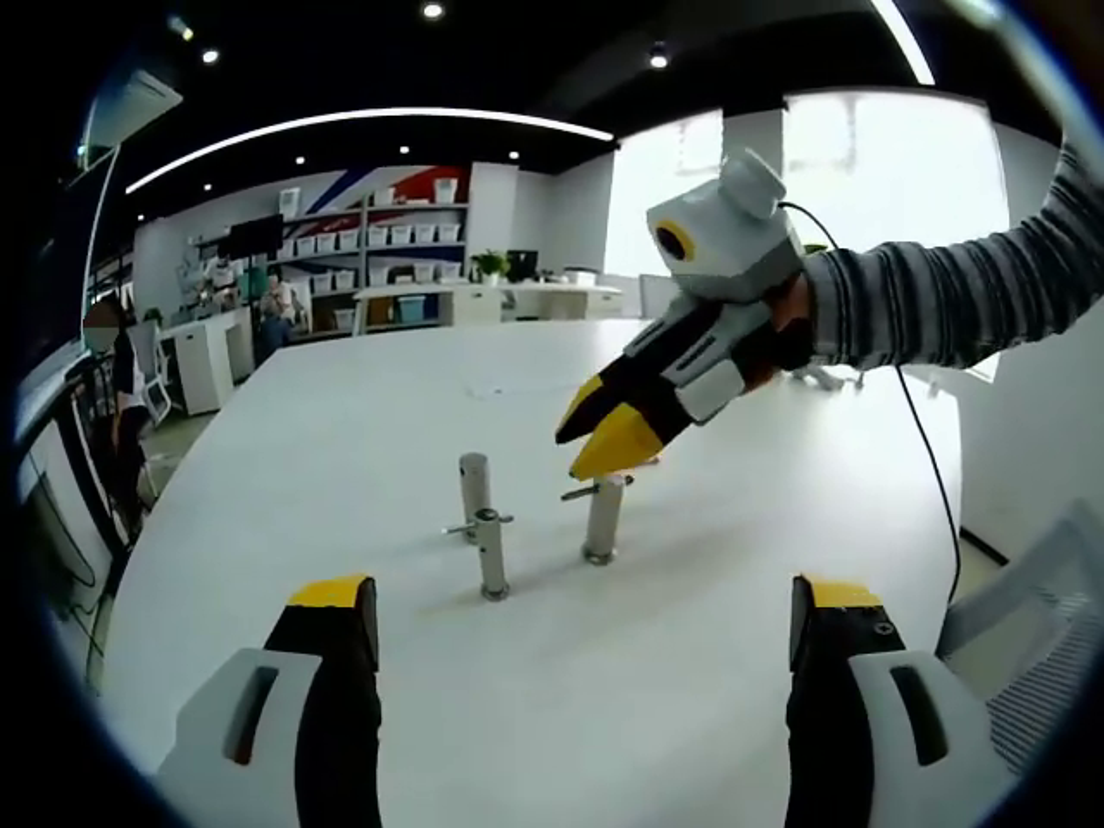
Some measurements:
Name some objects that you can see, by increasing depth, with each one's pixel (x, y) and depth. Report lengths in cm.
- metal cylinder: [487, 521], 17.8 cm
- metal cylinder: [475, 487], 22.8 cm
- metal cylinder: [599, 545], 23.2 cm
- green potted plant: [489, 266], 314.6 cm
- white storage bin: [376, 233], 399.2 cm
- white storage bin: [399, 235], 414.8 cm
- white storage bin: [445, 190], 430.1 cm
- white storage bin: [425, 233], 431.6 cm
- white storage bin: [423, 271], 448.9 cm
- white storage bin: [447, 271], 462.7 cm

